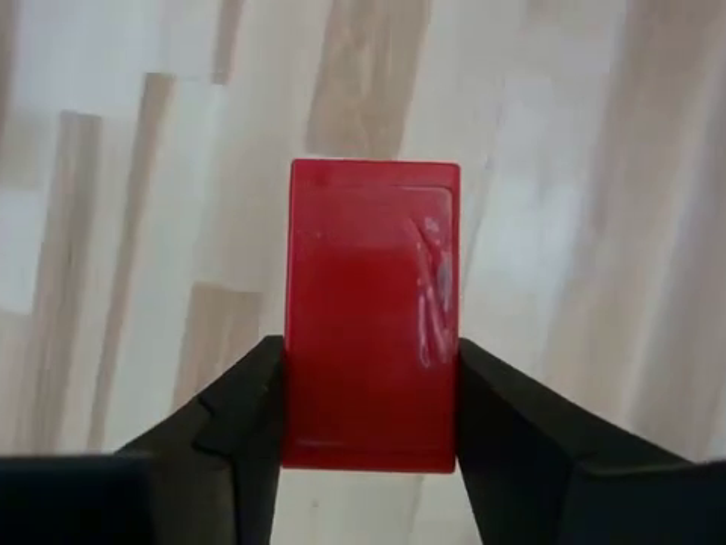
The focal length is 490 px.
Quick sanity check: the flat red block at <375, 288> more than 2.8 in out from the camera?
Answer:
yep
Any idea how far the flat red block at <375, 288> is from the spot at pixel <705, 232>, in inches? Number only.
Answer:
8.2
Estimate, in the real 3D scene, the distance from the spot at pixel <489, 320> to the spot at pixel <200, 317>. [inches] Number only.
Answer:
5.7
